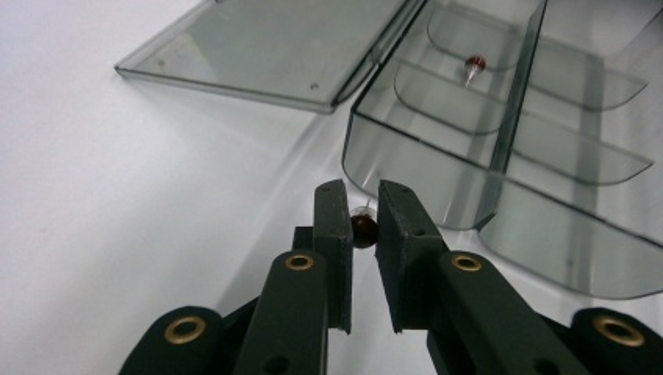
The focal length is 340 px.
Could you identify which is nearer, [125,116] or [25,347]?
[25,347]

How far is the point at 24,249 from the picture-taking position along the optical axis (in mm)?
126

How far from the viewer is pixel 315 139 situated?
0.17 meters

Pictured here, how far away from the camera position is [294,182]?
0.502 ft

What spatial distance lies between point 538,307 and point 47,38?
27.6 centimetres

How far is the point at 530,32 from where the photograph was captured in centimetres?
21.0

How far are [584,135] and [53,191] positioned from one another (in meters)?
0.26

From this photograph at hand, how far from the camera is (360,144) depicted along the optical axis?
12.6 cm

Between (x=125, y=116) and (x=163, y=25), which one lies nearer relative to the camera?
(x=125, y=116)

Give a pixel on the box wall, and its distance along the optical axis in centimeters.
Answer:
(407,166), 12.5 centimeters

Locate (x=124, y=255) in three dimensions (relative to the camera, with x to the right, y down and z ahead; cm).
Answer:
(-7.9, 2.6, 12.9)

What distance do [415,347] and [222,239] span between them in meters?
0.08

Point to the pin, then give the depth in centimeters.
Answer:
(473, 64), 20.2 centimeters

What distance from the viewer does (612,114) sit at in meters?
0.19

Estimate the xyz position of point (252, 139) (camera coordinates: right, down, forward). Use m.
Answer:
(-0.038, -0.023, 0.163)

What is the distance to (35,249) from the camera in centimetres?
12.6

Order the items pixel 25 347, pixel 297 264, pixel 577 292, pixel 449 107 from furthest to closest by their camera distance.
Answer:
1. pixel 449 107
2. pixel 577 292
3. pixel 25 347
4. pixel 297 264

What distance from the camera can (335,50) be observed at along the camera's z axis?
205 millimetres
